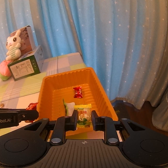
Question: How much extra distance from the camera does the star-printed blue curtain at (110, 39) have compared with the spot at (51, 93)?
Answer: 298mm farther.

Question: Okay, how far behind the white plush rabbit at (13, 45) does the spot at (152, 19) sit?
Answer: Around 74mm, I think.

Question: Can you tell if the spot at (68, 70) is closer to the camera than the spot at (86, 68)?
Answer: no

